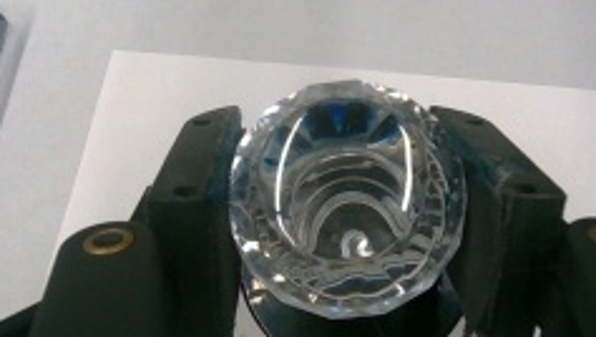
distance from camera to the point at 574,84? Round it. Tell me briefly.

The camera sees the point at 574,84 at a depth of 6 in.

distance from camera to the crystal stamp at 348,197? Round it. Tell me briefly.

The camera sees the crystal stamp at 348,197 at a depth of 4 in.

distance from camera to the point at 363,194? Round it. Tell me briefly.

The camera sees the point at 363,194 at a depth of 4 in.

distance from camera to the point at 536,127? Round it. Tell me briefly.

The camera sees the point at 536,127 at a depth of 6 in.

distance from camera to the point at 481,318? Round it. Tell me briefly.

The camera sees the point at 481,318 at a depth of 3 in.

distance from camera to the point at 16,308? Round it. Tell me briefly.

The camera sees the point at 16,308 at a depth of 5 in.

